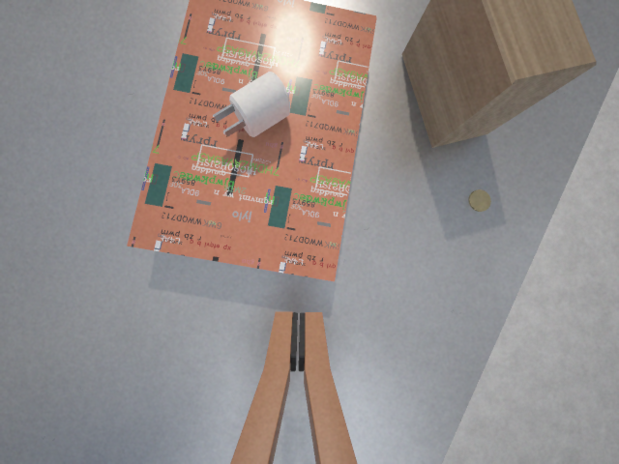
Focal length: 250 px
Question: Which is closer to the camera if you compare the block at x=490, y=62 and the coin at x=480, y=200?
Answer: the block

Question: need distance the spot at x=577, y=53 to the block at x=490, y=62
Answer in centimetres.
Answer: 4.8 cm

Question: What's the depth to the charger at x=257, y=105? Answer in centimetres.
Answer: 15.6 cm

